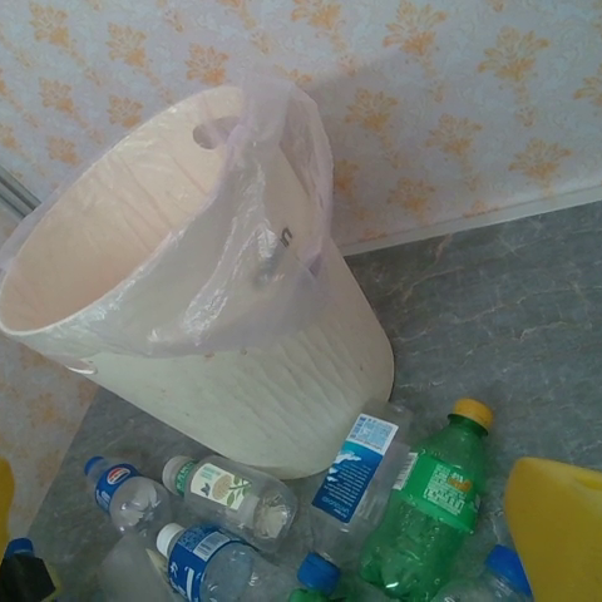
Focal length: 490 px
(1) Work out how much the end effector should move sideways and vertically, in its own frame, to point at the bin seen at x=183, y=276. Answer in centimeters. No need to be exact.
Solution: left: 4 cm / down: 4 cm
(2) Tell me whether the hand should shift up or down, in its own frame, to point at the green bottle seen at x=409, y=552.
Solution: down
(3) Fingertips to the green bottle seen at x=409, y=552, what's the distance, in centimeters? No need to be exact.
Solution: about 31 cm
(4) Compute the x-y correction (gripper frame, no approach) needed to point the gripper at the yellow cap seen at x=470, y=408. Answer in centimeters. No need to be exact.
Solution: right: 17 cm / down: 18 cm
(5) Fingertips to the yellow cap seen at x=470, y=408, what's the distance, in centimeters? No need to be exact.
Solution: about 35 cm
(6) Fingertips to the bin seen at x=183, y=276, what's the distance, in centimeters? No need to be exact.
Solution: about 20 cm
